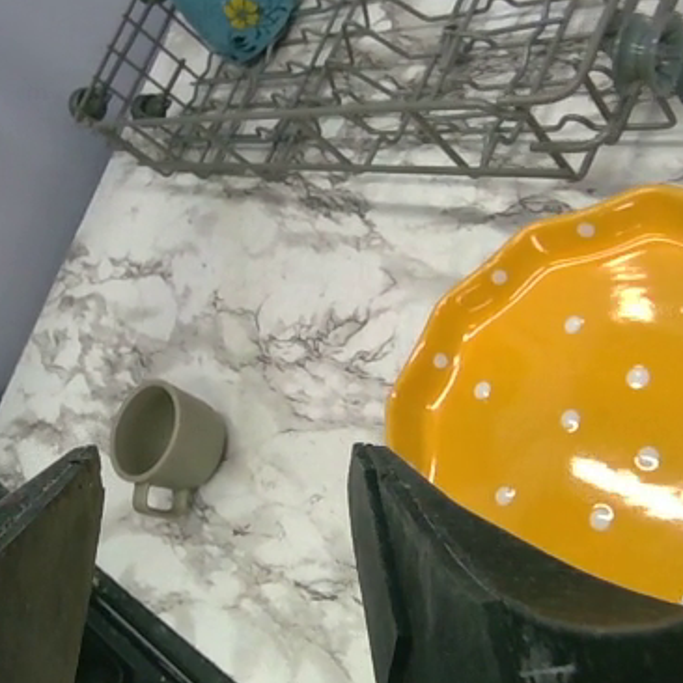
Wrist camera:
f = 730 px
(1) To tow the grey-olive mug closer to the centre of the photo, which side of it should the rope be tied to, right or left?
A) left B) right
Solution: B
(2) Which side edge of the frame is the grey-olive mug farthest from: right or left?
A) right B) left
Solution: A
